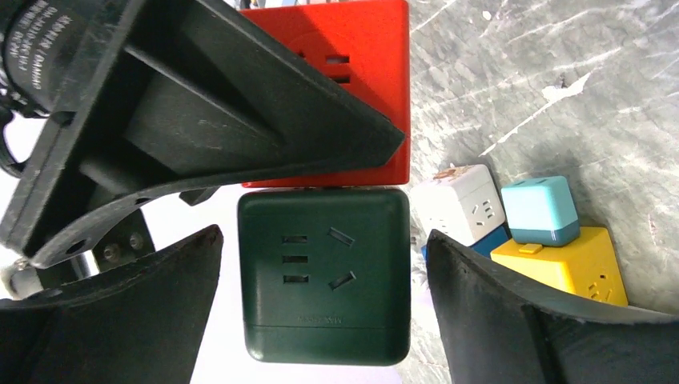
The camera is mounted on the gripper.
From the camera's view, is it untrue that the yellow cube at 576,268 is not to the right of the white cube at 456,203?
yes
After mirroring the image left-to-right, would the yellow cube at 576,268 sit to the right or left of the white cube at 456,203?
left
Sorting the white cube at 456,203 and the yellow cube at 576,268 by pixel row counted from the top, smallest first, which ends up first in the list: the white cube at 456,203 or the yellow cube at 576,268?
the white cube
